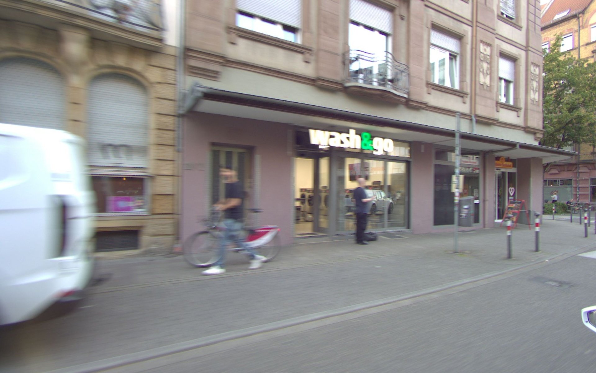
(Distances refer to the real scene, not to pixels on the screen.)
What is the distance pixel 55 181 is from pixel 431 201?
10.4m

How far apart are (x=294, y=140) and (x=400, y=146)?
3914 mm

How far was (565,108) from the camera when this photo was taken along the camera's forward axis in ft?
90.6

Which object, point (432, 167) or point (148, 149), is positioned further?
point (432, 167)

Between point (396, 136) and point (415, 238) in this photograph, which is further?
point (396, 136)

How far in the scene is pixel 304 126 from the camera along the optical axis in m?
8.15

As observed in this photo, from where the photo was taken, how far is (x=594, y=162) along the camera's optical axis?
1138 inches

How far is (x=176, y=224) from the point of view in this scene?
21.8 ft

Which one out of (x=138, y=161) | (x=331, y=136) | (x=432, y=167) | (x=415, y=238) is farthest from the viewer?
(x=432, y=167)

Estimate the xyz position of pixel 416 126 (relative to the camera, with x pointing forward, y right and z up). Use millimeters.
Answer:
(8590, 3274, 1687)

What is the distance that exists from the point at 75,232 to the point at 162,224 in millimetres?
3539

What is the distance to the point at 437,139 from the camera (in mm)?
10142

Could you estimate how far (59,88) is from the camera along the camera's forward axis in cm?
579

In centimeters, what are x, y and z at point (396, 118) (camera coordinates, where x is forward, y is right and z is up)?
(990, 313, 218)

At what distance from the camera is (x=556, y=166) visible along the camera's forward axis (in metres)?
31.6

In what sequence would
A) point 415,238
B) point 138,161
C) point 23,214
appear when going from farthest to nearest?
point 415,238, point 138,161, point 23,214

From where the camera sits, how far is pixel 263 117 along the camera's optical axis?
24.4 feet

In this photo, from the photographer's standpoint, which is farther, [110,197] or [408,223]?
[408,223]

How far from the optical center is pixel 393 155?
9690 millimetres

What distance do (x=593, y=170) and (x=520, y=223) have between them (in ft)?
81.3

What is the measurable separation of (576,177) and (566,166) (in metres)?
1.33

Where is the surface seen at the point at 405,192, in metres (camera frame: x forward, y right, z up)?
(10.14, 3.49, -0.11)

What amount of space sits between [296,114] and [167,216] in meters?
3.58
